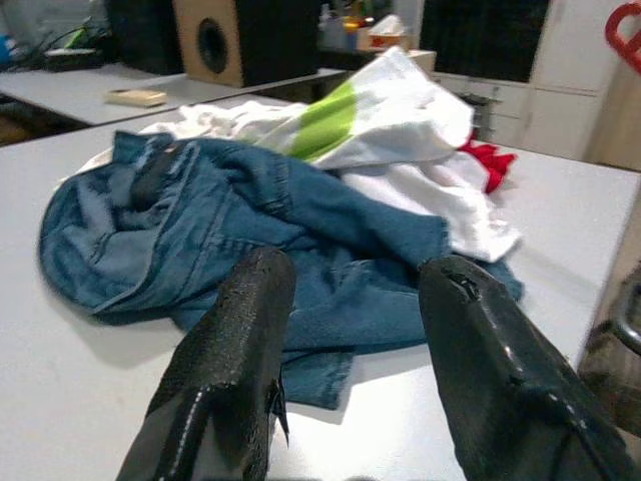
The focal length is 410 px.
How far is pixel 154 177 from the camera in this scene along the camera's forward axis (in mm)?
344

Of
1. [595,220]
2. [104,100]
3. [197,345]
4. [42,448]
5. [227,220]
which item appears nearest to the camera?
[197,345]

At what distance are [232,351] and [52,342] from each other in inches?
10.08

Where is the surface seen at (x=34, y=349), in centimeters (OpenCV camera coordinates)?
(-18.0, 6.6, 25.4)

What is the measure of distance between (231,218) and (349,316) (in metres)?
0.113

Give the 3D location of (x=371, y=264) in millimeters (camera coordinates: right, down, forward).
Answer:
(34, 16, 300)

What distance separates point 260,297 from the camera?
0.075m

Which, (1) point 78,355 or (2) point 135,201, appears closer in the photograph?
(1) point 78,355

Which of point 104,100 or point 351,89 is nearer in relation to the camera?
point 351,89

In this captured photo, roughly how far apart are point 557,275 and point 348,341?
0.208 m

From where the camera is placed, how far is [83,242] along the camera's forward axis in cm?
32.2

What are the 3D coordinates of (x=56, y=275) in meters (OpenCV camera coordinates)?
(-0.192, 0.023, 0.293)

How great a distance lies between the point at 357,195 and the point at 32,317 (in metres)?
0.245

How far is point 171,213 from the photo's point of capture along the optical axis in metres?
0.281

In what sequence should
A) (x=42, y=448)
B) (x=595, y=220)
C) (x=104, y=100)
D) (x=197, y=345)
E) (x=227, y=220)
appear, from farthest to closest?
(x=104, y=100) > (x=595, y=220) > (x=227, y=220) > (x=42, y=448) > (x=197, y=345)

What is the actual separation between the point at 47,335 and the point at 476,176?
15.46 inches

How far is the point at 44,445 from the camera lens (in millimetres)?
201

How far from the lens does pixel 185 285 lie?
0.849 feet

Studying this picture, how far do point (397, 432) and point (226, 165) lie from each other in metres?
0.265

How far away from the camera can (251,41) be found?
940 mm

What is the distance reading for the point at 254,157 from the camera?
0.358 metres

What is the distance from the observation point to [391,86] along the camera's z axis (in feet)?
1.395

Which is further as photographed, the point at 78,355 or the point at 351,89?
the point at 351,89
